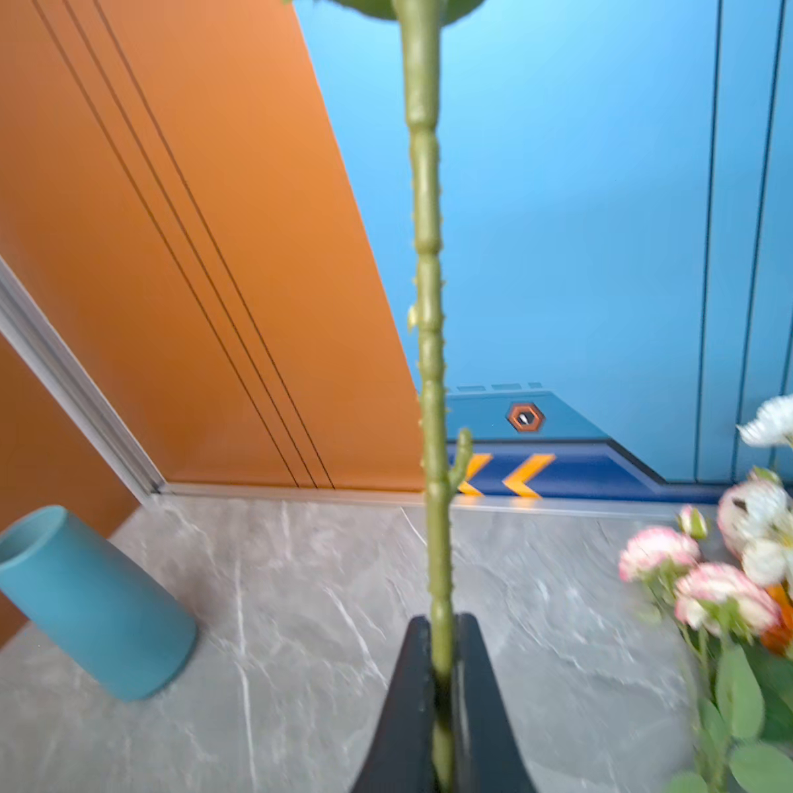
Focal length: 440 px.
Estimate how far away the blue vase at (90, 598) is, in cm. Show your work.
True size ≈ 22.5 cm
Endpoints: (10, 526), (175, 675)
Size in pixels = √((175 - 10)² + (675 - 526)²) = 222 px
Depth = focal length × true size / size in pixels = 440 × 22.5 / 222 = 44.6 cm
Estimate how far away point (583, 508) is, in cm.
55.5
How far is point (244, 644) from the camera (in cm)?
52.2
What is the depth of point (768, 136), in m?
0.34
